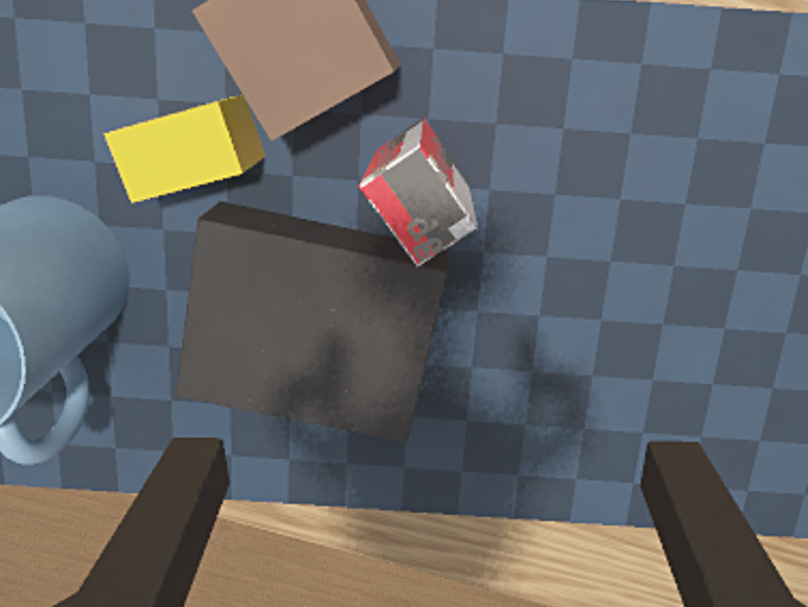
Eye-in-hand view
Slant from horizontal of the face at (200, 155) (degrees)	0
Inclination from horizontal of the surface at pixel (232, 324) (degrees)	0
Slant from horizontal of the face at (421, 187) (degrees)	0
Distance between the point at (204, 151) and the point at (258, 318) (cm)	8
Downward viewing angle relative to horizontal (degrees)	68
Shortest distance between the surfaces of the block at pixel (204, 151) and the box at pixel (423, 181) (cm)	5
